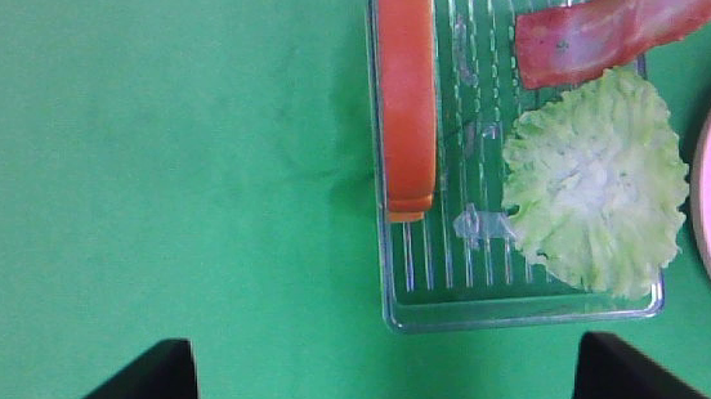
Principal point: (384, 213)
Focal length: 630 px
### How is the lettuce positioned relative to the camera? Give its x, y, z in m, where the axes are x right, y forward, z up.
(0.114, 0.341, 0.013)

